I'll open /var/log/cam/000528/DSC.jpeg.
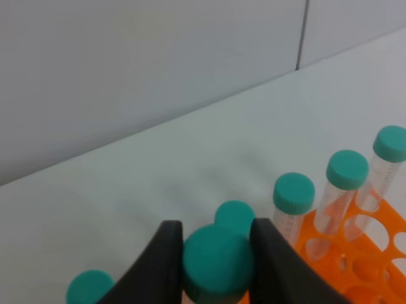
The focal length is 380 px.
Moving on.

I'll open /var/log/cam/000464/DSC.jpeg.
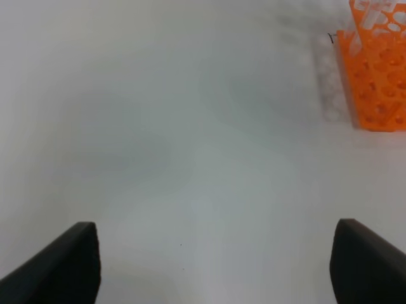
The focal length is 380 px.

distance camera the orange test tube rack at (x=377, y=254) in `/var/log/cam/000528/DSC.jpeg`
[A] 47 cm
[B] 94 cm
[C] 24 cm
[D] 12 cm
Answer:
C
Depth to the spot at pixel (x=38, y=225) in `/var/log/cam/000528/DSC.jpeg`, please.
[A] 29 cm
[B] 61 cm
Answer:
A
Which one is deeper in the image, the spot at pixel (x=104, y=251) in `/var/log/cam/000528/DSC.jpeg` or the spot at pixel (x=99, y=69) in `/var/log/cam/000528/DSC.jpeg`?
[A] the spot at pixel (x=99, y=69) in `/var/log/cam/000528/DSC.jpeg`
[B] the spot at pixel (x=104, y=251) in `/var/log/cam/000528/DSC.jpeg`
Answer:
A
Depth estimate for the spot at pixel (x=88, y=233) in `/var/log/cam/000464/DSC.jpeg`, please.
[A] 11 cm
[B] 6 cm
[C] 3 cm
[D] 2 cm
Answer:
A
